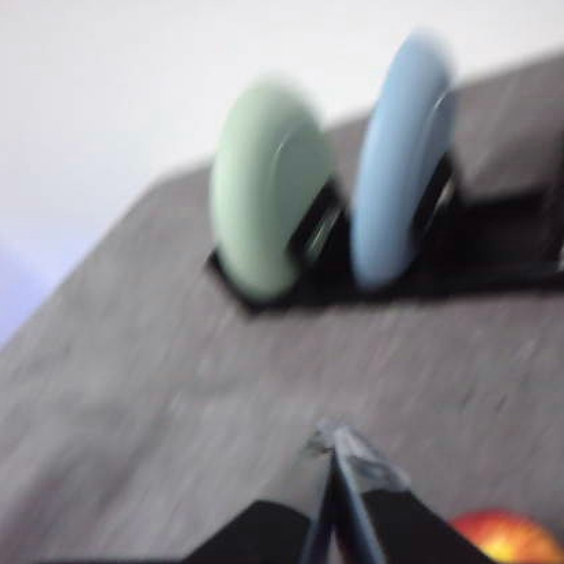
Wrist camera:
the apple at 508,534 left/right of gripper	Right
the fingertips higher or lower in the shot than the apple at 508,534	Higher
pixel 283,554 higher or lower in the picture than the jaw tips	Lower
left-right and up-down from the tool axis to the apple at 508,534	78 mm right, 115 mm down
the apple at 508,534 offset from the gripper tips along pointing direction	108 mm
